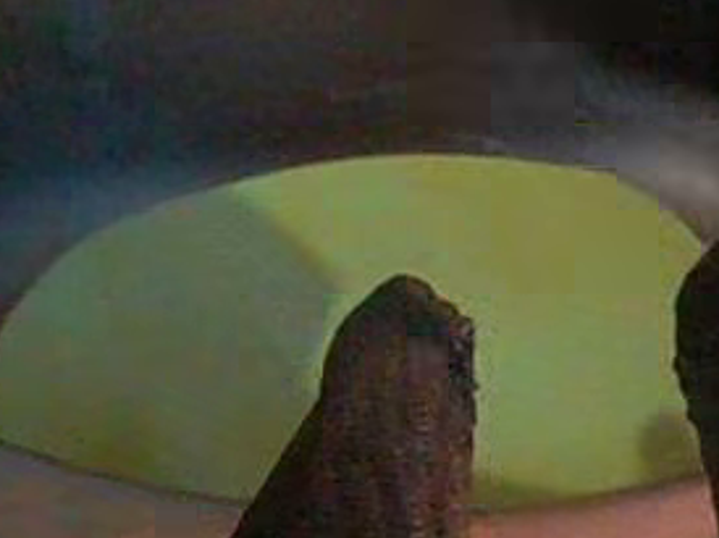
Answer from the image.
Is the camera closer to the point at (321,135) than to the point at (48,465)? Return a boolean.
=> false
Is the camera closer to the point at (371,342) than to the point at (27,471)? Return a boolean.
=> true
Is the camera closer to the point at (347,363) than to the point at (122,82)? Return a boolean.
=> true
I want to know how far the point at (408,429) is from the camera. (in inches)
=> 3.1 inches
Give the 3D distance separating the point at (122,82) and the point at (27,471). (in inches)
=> 13.2 inches
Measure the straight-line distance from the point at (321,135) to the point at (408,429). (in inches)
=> 17.1 inches
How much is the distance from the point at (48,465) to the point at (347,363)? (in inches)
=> 2.2 inches
